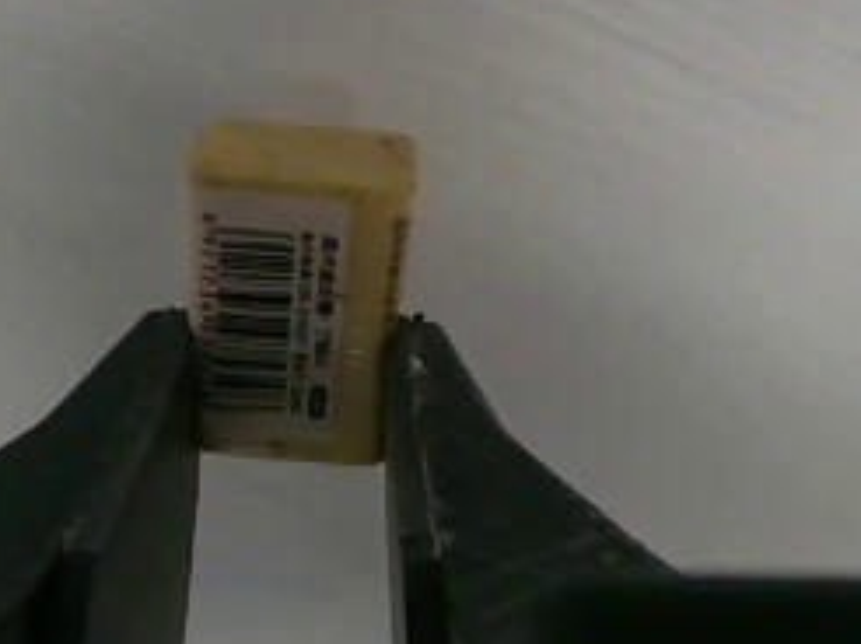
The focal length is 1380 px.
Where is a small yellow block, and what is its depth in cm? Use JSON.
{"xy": [295, 201], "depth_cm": 13.1}
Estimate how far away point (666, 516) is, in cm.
18.0
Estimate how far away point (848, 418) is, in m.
0.172
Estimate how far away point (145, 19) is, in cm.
15.7
